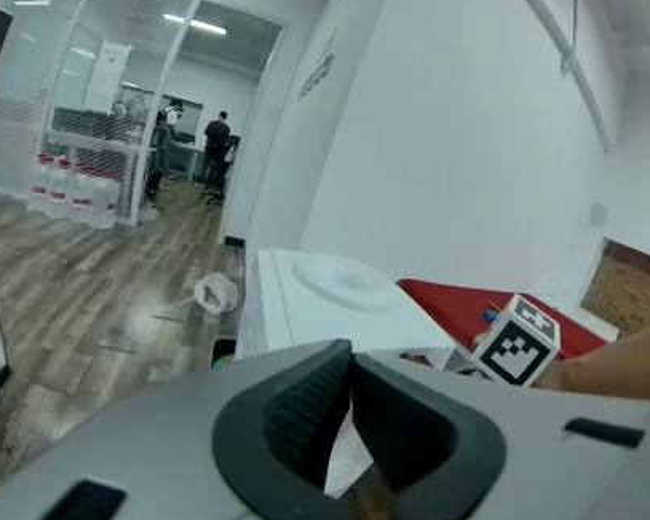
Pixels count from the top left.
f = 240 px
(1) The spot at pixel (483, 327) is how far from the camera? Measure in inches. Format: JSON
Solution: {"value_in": 25.6}
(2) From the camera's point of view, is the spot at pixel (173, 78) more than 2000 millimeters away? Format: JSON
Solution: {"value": true}
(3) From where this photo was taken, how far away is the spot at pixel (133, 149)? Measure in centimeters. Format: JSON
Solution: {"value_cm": 191.5}
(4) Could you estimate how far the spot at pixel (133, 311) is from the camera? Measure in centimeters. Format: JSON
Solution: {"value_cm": 122.4}
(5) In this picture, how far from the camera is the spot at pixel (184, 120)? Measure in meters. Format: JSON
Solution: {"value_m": 4.166}
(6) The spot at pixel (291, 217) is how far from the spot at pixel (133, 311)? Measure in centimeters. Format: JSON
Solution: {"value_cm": 117.5}
